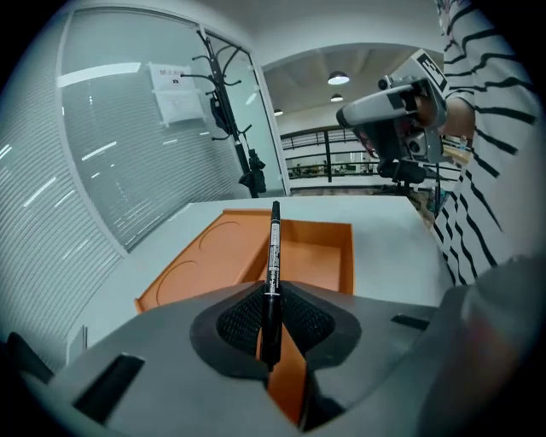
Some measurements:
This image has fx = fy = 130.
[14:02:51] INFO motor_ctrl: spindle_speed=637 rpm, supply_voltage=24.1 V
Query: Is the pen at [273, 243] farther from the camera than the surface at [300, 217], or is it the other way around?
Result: Probably the surface at [300, 217].
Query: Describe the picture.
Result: A gripper holds a black marker upright in front of an open orange box on a white table, with a glass partition, a coat rack and a person in a striped top holding a device nearby.
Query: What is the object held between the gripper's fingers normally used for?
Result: Writing or marking
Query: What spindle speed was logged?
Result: The logged spindle speed was 637 rpm.
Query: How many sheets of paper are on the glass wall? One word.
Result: One
